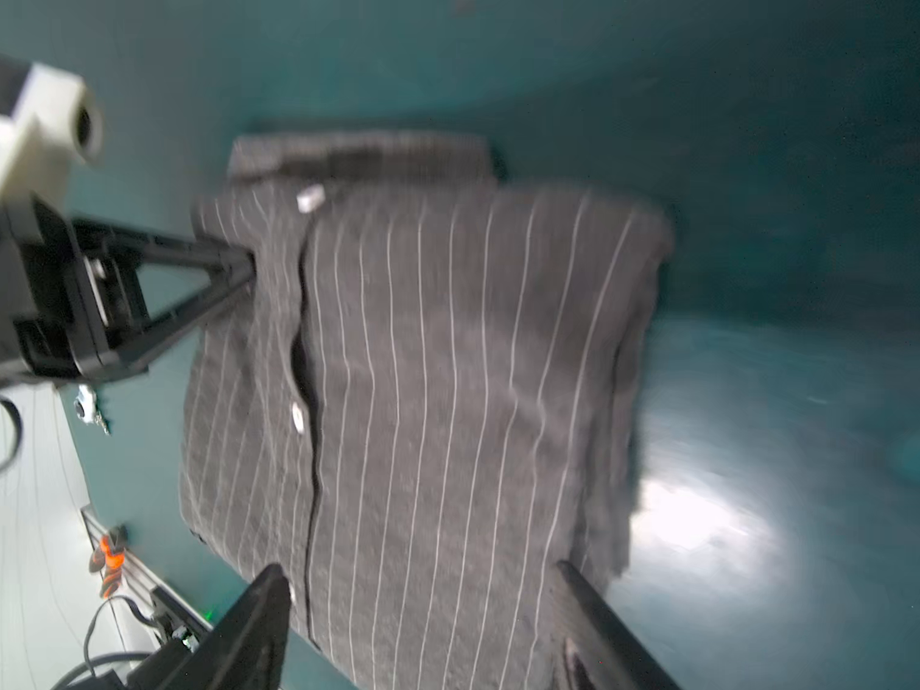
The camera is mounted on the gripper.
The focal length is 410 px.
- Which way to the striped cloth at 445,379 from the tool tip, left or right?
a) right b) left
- a
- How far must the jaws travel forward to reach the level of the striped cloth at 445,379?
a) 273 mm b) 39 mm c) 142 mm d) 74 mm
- d
